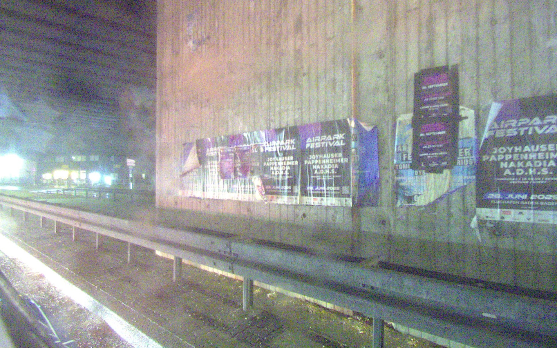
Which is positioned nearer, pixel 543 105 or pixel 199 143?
pixel 543 105

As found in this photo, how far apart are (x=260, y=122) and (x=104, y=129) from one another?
69.5ft

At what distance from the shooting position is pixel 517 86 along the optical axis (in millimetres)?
2012

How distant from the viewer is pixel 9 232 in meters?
7.38

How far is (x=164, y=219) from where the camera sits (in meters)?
9.60

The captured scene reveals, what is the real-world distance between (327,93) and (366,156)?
75 centimetres

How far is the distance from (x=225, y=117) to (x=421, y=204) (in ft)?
8.50

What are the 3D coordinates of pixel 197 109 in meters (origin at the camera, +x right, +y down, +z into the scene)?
(-1.14, -0.92, 4.29)

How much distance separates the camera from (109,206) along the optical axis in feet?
47.4

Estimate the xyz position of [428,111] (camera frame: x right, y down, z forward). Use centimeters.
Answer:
(125, -49, 233)

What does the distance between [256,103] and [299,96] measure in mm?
637

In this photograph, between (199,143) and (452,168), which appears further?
(199,143)

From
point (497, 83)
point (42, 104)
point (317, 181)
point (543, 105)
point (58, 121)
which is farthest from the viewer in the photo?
point (58, 121)

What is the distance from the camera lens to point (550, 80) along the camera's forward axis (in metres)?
1.90

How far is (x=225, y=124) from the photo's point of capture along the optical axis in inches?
153

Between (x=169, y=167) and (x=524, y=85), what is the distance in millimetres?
4442

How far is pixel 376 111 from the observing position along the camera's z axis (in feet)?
8.75

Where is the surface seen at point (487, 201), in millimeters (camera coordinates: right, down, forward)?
(1527, 200, 2074)

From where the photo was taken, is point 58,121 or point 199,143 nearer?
point 199,143

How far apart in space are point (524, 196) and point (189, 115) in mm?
3998

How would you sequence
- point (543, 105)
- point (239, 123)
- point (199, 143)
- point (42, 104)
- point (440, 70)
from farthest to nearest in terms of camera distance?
point (42, 104), point (199, 143), point (239, 123), point (440, 70), point (543, 105)

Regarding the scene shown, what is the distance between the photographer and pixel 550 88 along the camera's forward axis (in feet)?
6.18

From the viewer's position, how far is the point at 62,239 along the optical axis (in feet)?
21.4
